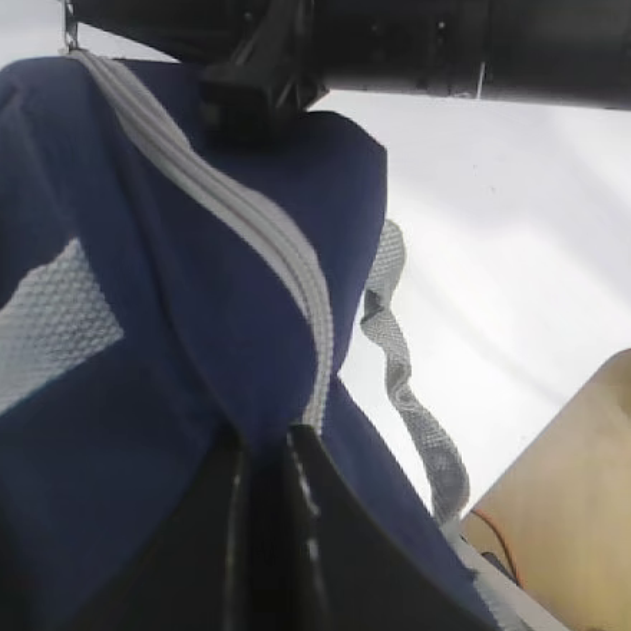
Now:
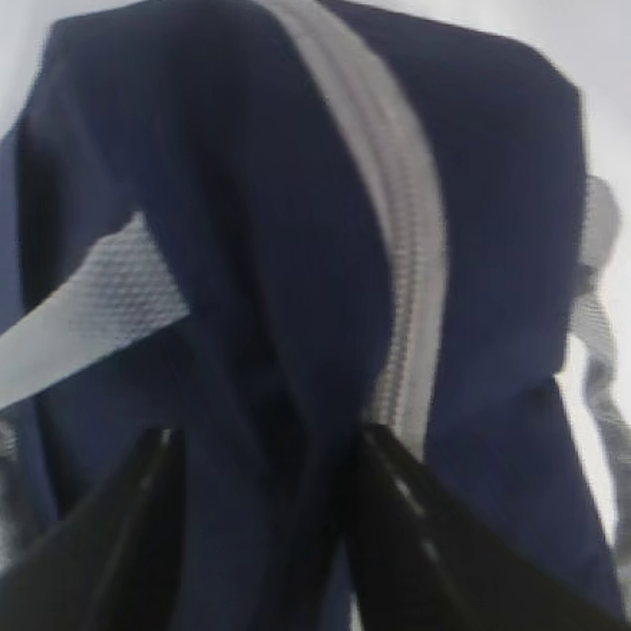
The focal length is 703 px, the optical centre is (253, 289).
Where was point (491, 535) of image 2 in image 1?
on the gripper
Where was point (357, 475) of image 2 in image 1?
on the gripper
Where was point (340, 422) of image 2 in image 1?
moved
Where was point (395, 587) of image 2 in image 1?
on the gripper
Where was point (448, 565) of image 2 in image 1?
on the gripper
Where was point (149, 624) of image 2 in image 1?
on the gripper
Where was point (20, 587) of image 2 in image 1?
on the gripper
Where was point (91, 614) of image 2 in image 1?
on the gripper
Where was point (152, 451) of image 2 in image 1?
on the gripper
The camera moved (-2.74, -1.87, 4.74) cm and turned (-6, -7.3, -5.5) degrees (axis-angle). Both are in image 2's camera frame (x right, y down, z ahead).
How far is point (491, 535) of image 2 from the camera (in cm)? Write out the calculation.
Same point in image 1: it moves with the camera, so can't triangulate
Depth by eye ≈ 8.3 cm
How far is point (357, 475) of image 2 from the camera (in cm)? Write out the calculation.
Same point in image 1: it moves with the camera, so can't triangulate
Depth by eye ≈ 10.7 cm
